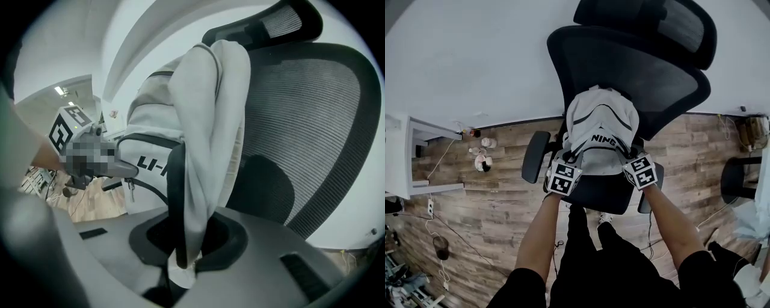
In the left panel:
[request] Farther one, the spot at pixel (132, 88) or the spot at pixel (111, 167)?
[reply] The spot at pixel (132, 88).
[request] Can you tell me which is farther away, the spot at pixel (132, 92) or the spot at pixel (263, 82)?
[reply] The spot at pixel (132, 92).
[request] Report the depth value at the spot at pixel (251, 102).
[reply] 17.9 centimetres.
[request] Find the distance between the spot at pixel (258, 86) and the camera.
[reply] 16.0 centimetres.
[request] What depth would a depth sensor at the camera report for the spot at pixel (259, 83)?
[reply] 15.6 centimetres.
